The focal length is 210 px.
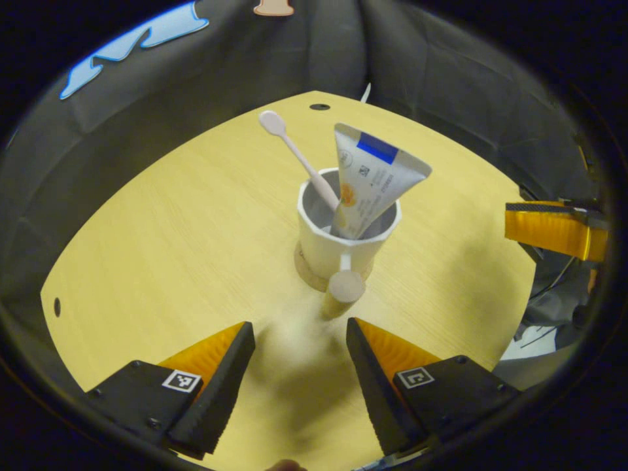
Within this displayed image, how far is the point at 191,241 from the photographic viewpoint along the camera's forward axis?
26.1 centimetres

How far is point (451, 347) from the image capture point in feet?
0.619

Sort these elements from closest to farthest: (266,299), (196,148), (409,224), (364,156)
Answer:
(364,156)
(266,299)
(409,224)
(196,148)

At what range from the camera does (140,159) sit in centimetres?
31.4

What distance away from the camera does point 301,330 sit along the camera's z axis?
8.06 inches

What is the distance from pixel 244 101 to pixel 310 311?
53.4 centimetres

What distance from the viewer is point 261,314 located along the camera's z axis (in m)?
0.213

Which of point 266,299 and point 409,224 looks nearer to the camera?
point 266,299

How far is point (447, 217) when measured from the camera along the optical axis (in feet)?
0.995

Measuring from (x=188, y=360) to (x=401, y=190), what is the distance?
0.480 feet

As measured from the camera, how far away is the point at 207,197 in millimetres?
305

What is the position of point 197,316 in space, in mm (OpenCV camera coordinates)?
(-137, 110, 204)

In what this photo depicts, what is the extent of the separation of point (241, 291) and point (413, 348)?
0.643 ft

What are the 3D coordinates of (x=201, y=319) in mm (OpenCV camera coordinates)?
(-131, 113, 203)

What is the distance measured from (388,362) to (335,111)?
0.624m

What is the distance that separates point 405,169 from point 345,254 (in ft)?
0.278

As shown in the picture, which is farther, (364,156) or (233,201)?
(233,201)

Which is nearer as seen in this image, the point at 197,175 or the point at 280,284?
the point at 280,284

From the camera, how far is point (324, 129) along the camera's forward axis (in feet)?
1.408

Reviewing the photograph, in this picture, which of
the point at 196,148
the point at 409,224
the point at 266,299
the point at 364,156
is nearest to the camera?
the point at 364,156

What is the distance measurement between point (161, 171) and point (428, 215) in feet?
1.732

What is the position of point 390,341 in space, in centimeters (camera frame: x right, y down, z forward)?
(4.9, 7.4, 10.8)

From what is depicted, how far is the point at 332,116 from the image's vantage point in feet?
1.547
